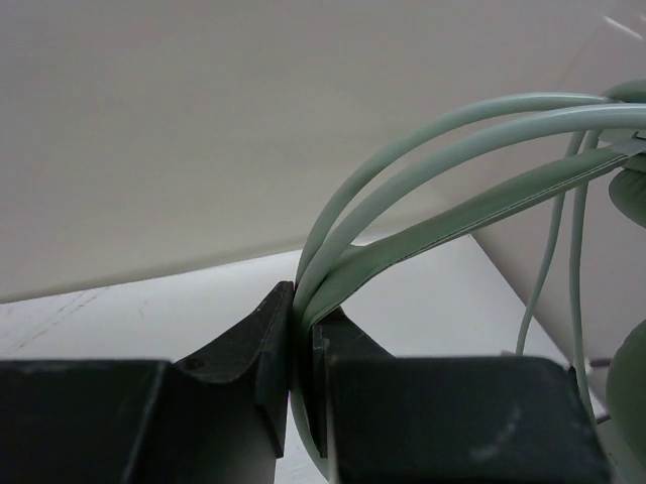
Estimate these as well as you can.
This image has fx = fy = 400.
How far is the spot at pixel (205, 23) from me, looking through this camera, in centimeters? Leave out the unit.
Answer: 43.8
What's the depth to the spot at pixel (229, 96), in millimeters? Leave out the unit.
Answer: 521
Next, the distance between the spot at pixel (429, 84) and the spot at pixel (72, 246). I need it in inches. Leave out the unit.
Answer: 24.8
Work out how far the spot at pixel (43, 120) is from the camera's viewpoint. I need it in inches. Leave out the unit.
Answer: 17.8
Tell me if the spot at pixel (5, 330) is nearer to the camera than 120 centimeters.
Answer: yes
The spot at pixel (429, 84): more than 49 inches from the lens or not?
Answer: no
